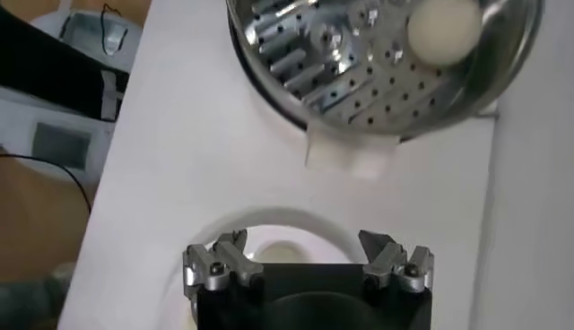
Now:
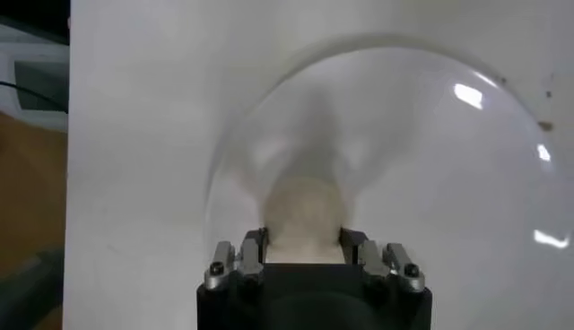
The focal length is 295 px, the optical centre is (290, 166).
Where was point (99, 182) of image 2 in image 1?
[95, 274]
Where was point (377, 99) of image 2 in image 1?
[278, 248]
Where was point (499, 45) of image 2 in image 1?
[358, 222]
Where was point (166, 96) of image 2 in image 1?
[150, 225]
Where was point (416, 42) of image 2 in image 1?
[309, 214]
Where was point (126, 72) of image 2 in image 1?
[129, 207]
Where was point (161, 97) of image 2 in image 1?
[147, 225]
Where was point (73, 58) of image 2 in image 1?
[98, 194]
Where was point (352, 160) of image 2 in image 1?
hidden
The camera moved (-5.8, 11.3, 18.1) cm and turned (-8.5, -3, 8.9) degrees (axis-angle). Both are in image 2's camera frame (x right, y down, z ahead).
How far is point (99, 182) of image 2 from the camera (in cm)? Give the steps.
Same point in image 1: (95, 274)
Lens distortion: small
Corrected for the turn = (95, 274) rotated by (8.5, 3, -8.9) degrees = (139, 249)
Shift in y = 249 - 182 = 67 px
Pixels from centre = 249 - 166 = 83 px
Depth = (focal length * move down - pixels from centre * move ahead) / shift = (295 * 11.3 - 83 * 18.1) / 67 = (3333.5 - 1502.3) / 67 = 1831.2 / 67 = 27.3 cm
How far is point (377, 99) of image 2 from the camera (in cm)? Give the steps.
Same point in image 1: (278, 248)
Lens distortion: small
Corrected for the turn = (278, 248) rotated by (8.5, 3, -8.9) degrees = (303, 202)
Shift in y = 202 - 99 = 103 px
Pixels from centre = 202 - 166 = 36 px
Depth = (focal length * move down - pixels from centre * move ahead) / shift = (295 * 11.3 - 36 * 18.1) / 103 = (3333.5 - 651.6) / 103 = 2681.9 / 103 = 26.0 cm
